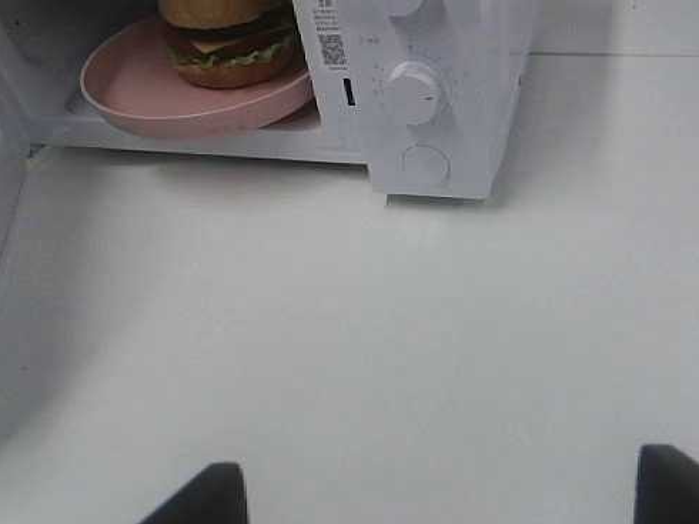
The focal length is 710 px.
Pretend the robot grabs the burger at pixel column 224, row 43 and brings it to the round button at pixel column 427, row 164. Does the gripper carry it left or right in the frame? Right.
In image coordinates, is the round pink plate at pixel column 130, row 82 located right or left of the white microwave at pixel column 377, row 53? Left.
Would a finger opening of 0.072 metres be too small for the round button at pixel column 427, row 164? No.
